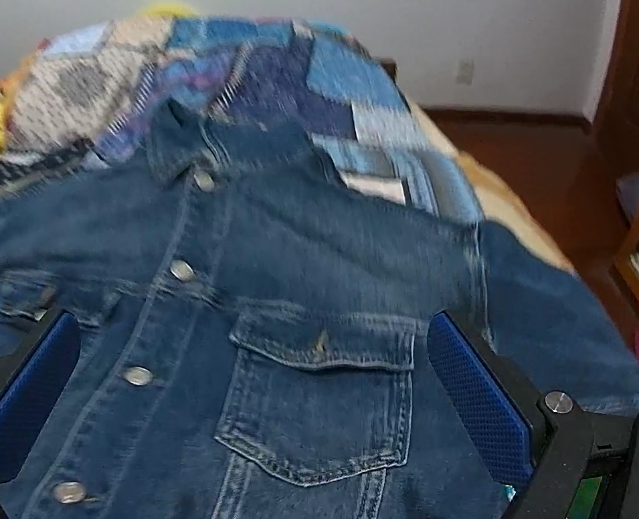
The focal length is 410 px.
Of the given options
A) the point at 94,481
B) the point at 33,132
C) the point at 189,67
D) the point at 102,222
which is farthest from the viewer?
the point at 189,67

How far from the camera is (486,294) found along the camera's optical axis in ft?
1.072

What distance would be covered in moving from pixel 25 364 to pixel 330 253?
0.979 feet

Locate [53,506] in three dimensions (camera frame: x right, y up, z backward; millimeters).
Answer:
(-124, -134, -150)

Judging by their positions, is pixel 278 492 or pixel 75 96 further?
pixel 75 96

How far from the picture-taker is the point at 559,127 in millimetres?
1952

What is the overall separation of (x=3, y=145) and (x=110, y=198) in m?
0.366

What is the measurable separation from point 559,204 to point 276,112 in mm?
1345

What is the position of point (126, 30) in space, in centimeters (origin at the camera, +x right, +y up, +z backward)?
(-38.7, 46.8, -68.5)

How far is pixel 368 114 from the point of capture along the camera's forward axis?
2.218 ft

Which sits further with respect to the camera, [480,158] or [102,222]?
[480,158]

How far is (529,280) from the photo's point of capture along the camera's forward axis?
1.124ft

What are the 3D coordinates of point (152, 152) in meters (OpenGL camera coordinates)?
(-0.170, 0.108, -0.387)

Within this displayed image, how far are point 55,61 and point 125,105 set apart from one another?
0.579 ft

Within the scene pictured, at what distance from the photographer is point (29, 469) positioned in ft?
0.556

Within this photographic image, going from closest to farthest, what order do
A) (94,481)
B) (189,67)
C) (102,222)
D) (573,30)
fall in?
(94,481) < (102,222) < (189,67) < (573,30)

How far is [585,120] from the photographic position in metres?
1.923

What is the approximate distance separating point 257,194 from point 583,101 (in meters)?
2.323

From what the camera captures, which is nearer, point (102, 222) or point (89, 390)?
point (89, 390)

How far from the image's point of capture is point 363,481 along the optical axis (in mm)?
196

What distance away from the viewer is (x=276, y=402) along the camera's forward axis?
254 millimetres

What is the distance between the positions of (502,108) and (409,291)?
6.242 ft

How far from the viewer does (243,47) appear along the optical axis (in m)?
0.642
